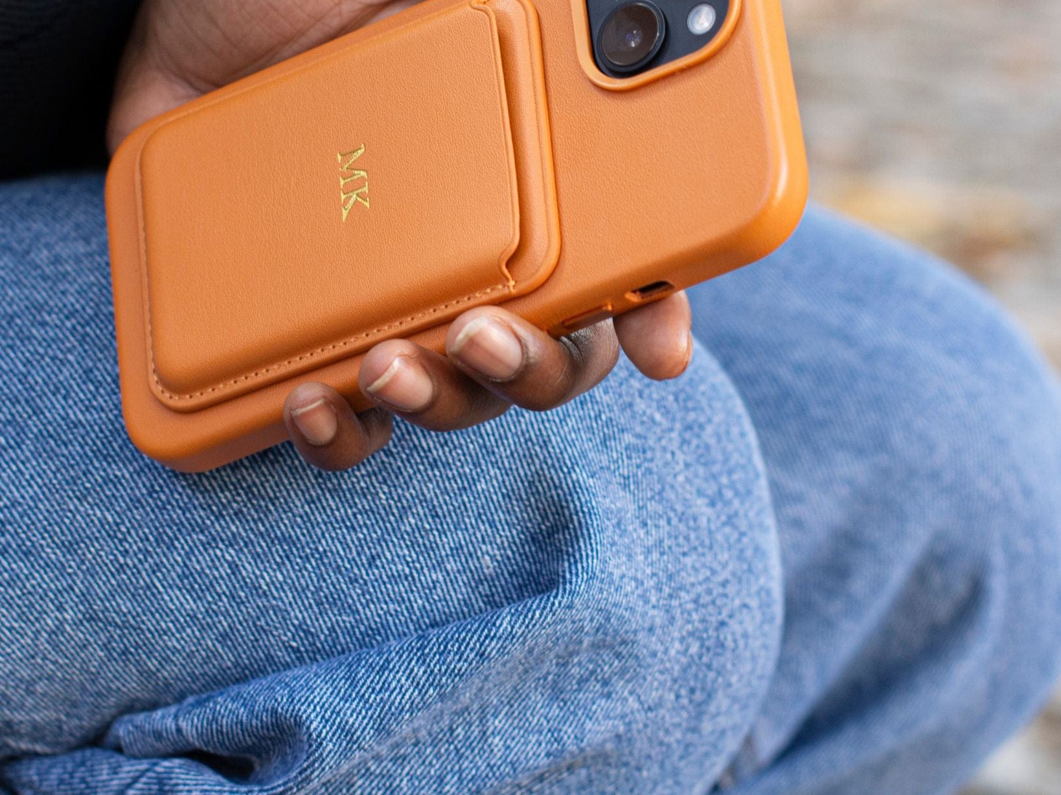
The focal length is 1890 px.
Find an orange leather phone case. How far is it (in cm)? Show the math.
Location: (439, 186)
Endpoints: (118, 316), (786, 52)
Size in pixels = sqrt((786 - 118)**2 + (316 - 52)**2) = 718 px
Physical size ~ 14.1 cm
Distance = focal length * physical size / size in pixels = 1890 * 14.1 / 718 = 37.1 cm
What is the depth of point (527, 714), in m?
0.362
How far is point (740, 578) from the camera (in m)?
0.383
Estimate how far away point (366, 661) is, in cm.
35.8
